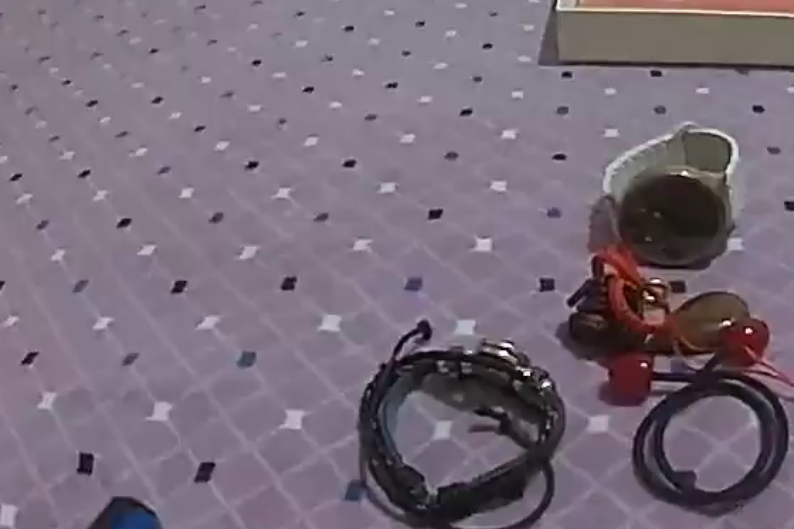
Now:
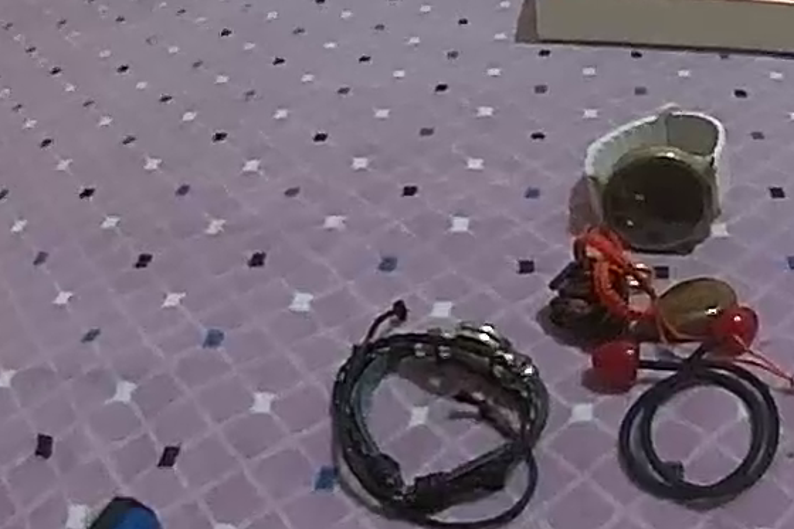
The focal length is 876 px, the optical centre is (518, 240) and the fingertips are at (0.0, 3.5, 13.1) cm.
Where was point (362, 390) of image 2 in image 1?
[388, 406]
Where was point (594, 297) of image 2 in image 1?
[611, 312]
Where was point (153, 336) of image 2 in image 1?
[189, 358]
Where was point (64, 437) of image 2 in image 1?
[104, 455]
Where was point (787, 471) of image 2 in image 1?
out of view
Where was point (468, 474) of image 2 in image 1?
[488, 484]
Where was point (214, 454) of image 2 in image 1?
[248, 469]
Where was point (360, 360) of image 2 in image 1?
[386, 378]
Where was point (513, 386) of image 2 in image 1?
[531, 399]
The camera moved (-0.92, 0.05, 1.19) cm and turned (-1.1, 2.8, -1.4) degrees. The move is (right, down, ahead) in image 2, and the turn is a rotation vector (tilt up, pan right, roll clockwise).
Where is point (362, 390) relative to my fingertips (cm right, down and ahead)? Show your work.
Match in image 1: (388, 406)
Lens distortion: small
With the camera's turn undone = (388, 406) rotated by (1.1, -2.8, 1.4) degrees = (341, 386)
Disparity in x = 341 - 362 = -21 px
Pixels from centre = 341 - 518 = -177 px
Depth = (focal length × move right - pixels from centre × move ahead) / disparity = (876 × (-0.92) - (-177) × 1.19) / (-21) = (-805.92 - (-210.63)) / (-21) = -595.29 / (-21) = 28.3 cm
Right of the camera ≈ -5.2 cm
Down from the camera ≈ 4.9 cm
From the fingertips = (right, down, depth) - fingertips = (-5.2, 4.9, 28.3) - (0.0, 3.5, 13.1) = (-5.2, 1.4, 15.2) cm
If I closed now, would that point be between the fingertips? no
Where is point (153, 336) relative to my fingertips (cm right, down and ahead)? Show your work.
Match in image 1: (189, 358)
Lens distortion: too large to triangulate
Depth ≈ 30.3 cm
Right of the camera ≈ -13.5 cm
Down from the camera ≈ 3.6 cm
From the fingertips = (right, down, depth) - fingertips = (-13.5, 3.6, 30.3) - (0.0, 3.5, 13.1) = (-13.5, 0.1, 17.2) cm
If I closed now, would that point be between the fingertips? no
